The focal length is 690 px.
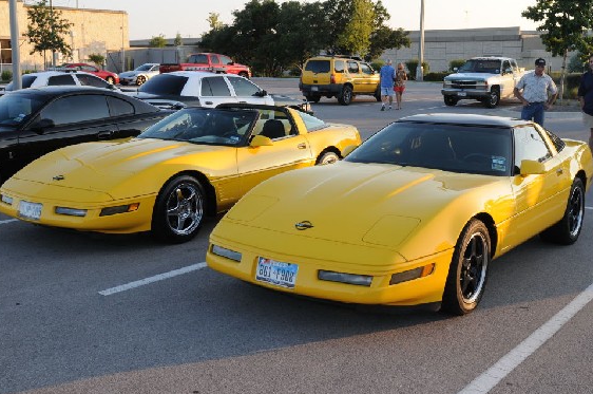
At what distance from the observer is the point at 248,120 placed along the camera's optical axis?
764cm

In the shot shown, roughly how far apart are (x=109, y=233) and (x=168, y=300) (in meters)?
1.49

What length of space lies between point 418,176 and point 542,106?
295 inches

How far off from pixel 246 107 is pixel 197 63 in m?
28.8

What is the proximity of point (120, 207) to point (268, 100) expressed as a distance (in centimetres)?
857

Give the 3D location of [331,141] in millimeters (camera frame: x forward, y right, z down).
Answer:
(8665, 444, -703)

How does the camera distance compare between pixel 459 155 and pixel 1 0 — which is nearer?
pixel 459 155

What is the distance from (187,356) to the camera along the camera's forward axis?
410cm

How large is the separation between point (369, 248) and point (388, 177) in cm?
114

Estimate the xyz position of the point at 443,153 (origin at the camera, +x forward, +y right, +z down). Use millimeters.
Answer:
(5784, 1237, -363)

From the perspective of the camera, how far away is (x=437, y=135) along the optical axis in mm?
5928

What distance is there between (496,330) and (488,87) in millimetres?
20560

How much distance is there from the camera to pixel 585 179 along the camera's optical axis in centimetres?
702

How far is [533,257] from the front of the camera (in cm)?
631

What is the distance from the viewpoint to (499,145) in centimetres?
572

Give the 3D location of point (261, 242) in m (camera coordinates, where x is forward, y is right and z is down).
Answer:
(4.61, -0.24, 0.30)

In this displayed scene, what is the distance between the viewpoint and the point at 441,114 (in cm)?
656

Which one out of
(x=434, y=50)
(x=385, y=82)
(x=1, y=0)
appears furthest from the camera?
(x=434, y=50)

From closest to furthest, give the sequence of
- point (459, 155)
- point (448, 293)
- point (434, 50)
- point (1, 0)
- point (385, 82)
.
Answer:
point (448, 293) < point (459, 155) < point (385, 82) < point (1, 0) < point (434, 50)

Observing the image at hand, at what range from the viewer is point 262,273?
4501 mm

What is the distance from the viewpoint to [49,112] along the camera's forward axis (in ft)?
29.2

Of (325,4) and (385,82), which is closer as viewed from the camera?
(385,82)

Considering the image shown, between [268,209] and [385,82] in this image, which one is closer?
[268,209]
